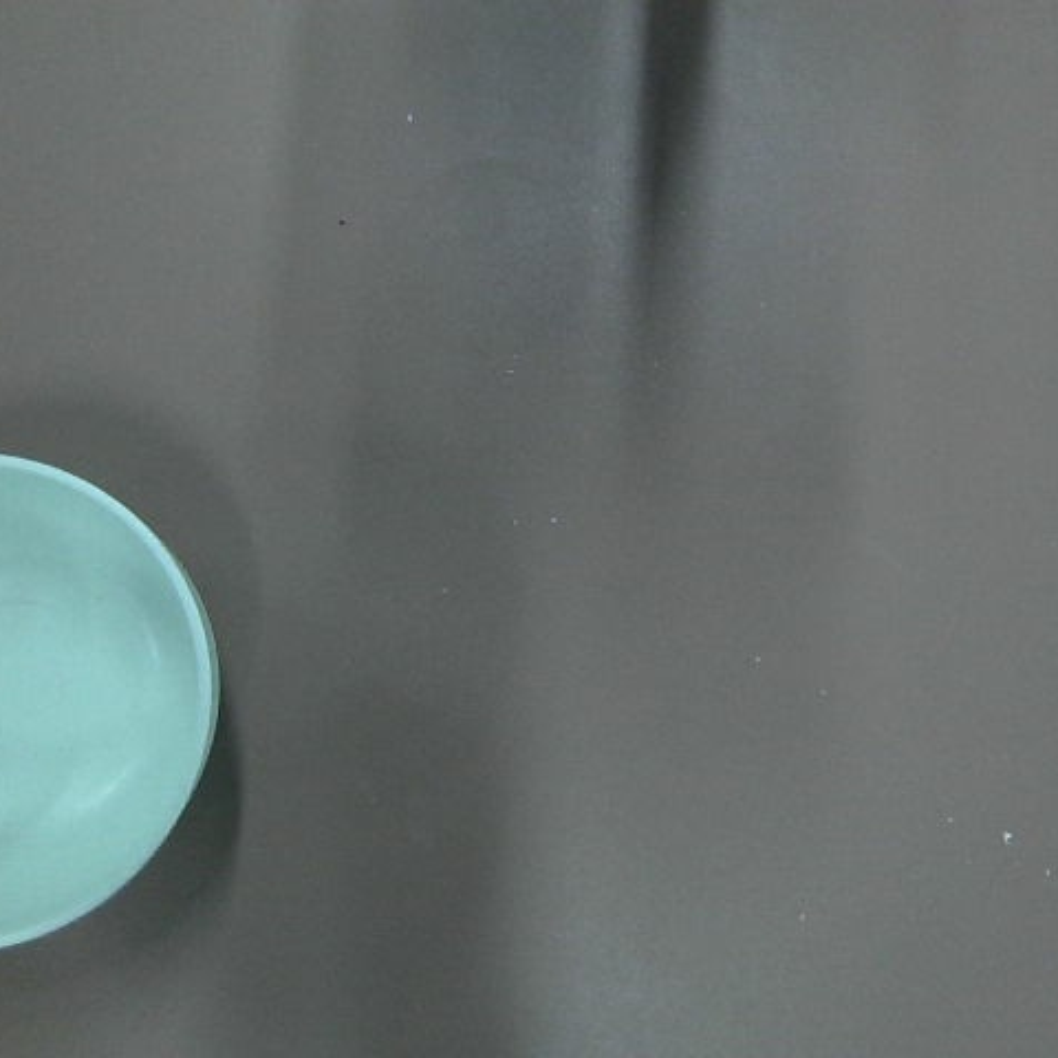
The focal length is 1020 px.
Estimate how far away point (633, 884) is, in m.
0.33
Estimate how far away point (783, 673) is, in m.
0.34
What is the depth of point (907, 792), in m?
0.34
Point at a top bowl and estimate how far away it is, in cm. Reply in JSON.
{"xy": [47, 655], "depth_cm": 32.8}
